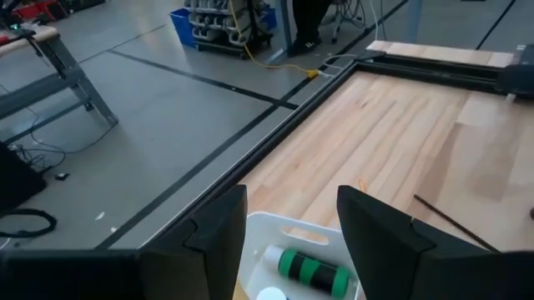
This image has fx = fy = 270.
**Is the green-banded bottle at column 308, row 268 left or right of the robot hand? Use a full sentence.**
To grasp the green-banded bottle at column 308, row 268, the jaws have to slide right.

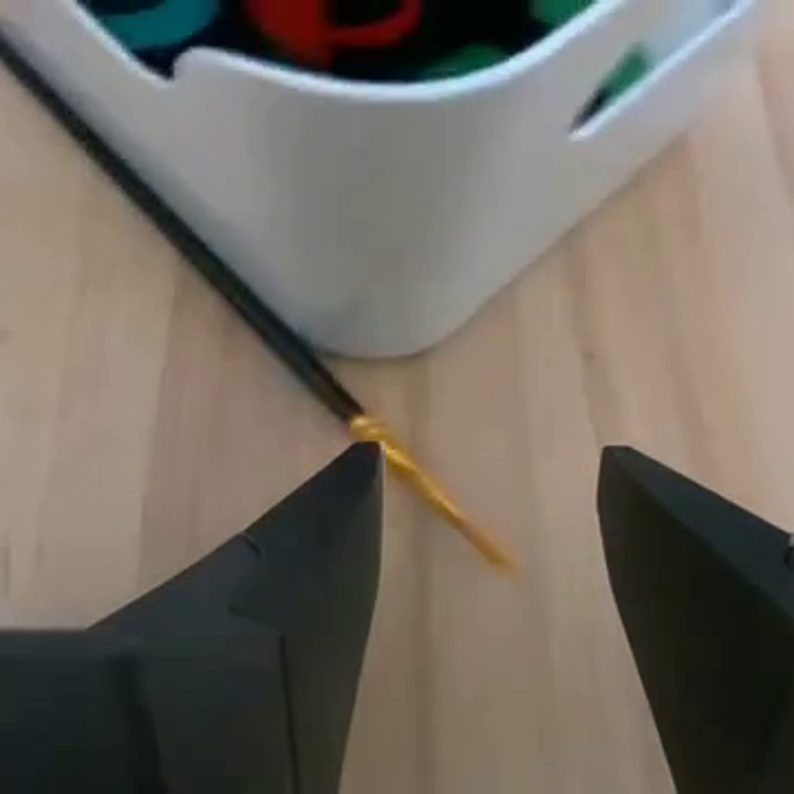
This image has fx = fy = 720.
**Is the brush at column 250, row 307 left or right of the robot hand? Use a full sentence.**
To grasp the brush at column 250, row 307, the jaws have to slide left.

